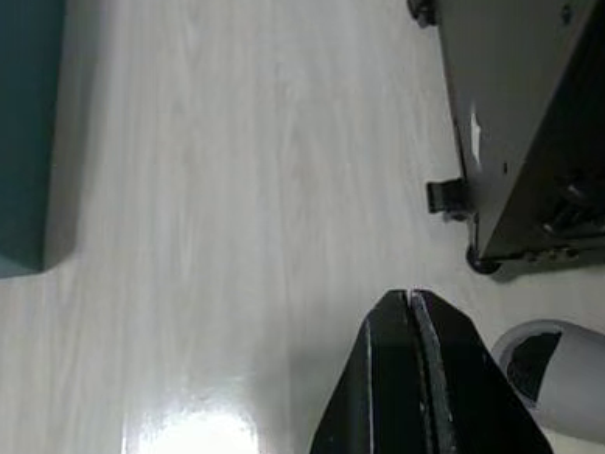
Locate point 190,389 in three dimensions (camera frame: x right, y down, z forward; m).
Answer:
(-0.121, 0.179, 0.711)

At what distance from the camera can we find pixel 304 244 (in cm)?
74.9

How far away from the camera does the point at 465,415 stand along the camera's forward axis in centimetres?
7.2

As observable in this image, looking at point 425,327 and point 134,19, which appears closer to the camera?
point 425,327

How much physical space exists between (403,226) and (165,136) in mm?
331

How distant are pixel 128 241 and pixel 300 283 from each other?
8.66 inches

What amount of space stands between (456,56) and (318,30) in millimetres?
277

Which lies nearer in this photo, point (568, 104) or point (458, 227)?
point (568, 104)

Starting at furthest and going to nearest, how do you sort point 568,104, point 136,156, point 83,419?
point 136,156, point 83,419, point 568,104

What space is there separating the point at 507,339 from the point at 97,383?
17.92 inches

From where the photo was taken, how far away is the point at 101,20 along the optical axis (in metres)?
0.922

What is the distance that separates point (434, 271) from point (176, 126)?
381 millimetres

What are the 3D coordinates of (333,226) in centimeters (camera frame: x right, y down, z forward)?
(3.8, 0.0, 75.1)

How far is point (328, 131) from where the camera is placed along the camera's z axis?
0.798 meters

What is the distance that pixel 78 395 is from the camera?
72.8 centimetres

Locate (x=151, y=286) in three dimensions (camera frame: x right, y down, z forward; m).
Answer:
(-0.174, 0.071, 0.762)

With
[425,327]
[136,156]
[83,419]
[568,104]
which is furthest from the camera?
[136,156]

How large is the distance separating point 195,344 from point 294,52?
0.401 metres

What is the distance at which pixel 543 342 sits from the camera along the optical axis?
2.065 ft

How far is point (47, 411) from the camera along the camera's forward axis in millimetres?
728

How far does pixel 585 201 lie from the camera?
0.422 meters

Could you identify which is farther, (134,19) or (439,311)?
(134,19)

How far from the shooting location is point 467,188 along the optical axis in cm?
64.3
